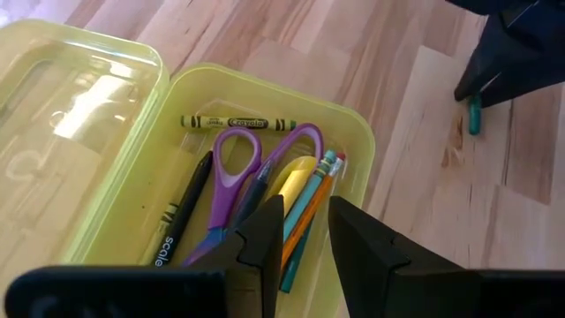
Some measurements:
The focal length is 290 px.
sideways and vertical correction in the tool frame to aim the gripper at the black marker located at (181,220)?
0.078 meters to the left; 0.044 meters down

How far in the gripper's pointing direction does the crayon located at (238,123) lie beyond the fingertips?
0.106 meters

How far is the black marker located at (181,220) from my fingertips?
0.110 meters

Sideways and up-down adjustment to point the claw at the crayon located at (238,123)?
0.044 meters to the left; 0.011 meters up

